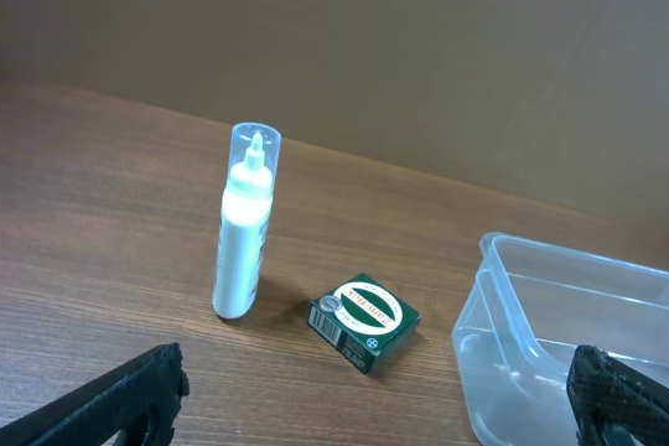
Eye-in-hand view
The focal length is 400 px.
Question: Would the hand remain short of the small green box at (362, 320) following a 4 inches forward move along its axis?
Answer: yes

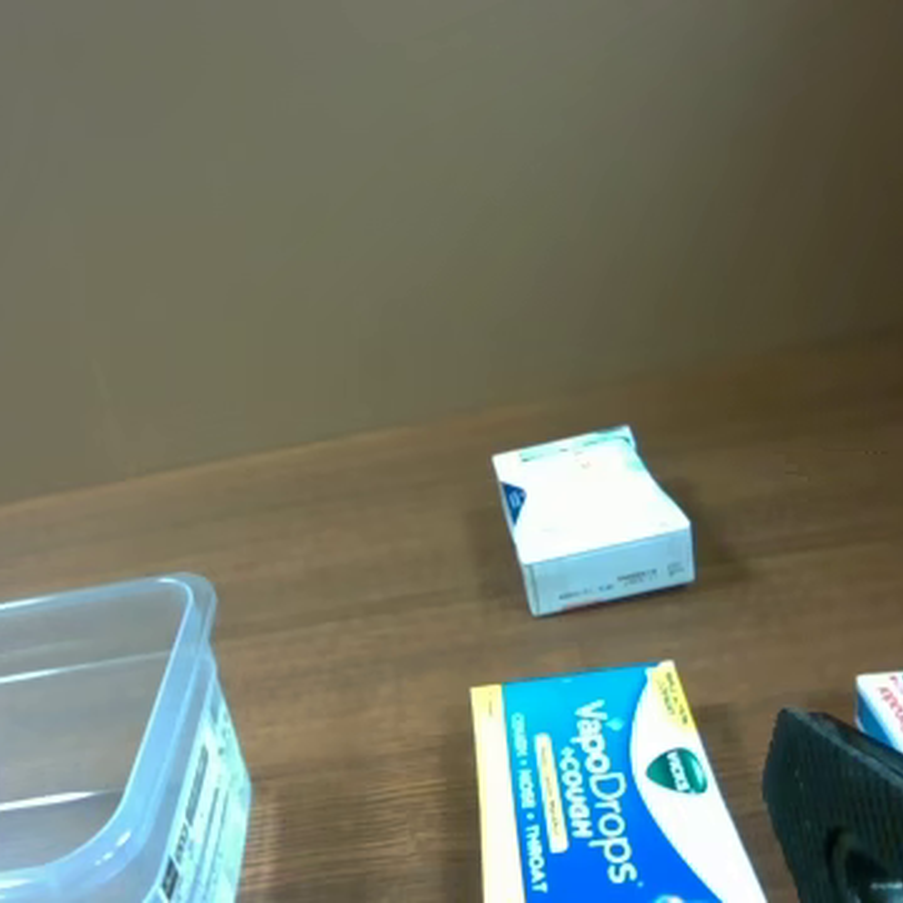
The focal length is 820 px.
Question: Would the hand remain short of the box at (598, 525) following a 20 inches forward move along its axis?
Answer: no

